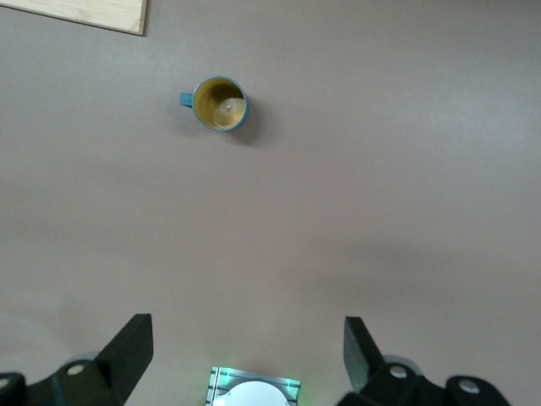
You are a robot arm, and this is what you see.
1. the move, not forward, that aims the claw at the handle? Round it.
Left 12 centimeters, then up 18 centimeters.
2. Along the approach axis only, how far from the fingertips to the handle? Round it.
37 centimeters.
